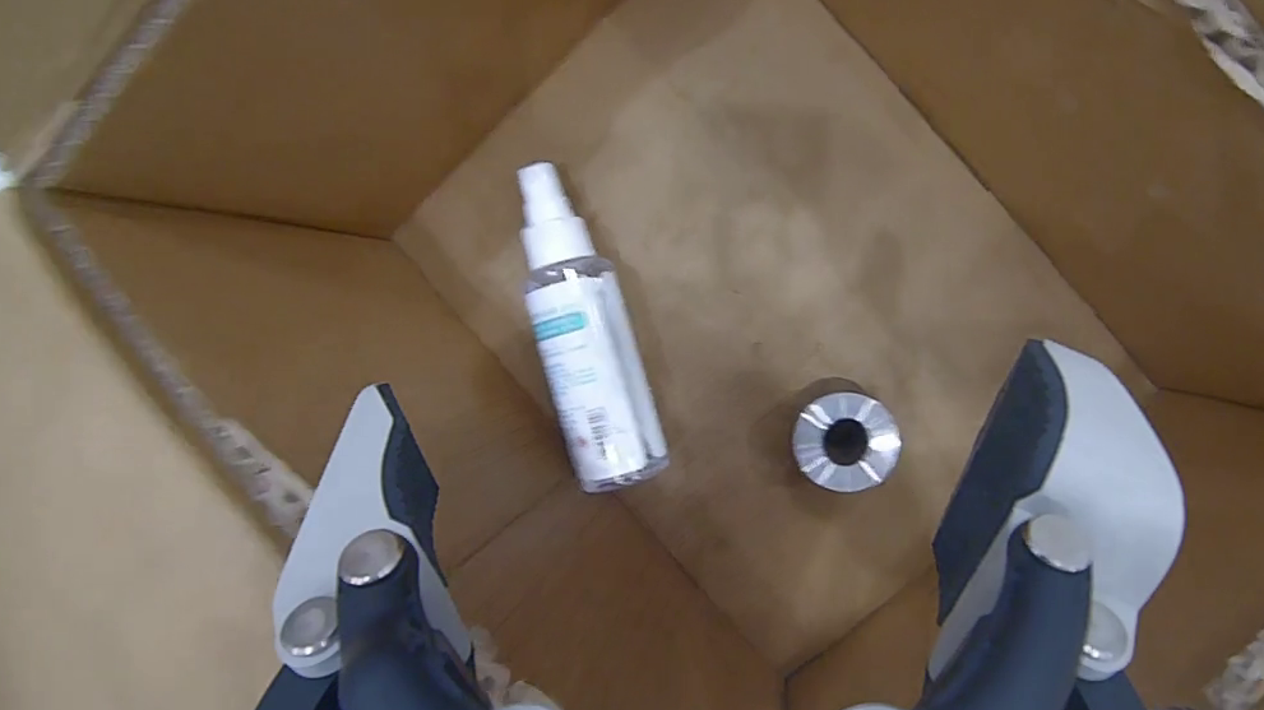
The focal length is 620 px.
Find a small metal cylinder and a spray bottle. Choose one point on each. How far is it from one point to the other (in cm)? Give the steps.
Small metal cylinder: pixel (845, 437), depth ~ 23.8 cm
Spray bottle: pixel (573, 293), depth ~ 24.8 cm
Offset across the image ~ 12.0 cm
Depth offset = 24.8 - 23.8 = 1.0 cm
Total distance = sqrt(offset across the image**2 + depth offset**2) = sqrt(12.0**2 + 1.0**2) = 12.0 cm
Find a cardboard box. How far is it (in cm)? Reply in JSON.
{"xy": [879, 45], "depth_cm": 25.4}
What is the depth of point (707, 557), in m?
0.288
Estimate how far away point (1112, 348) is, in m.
0.269
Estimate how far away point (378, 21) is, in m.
0.189
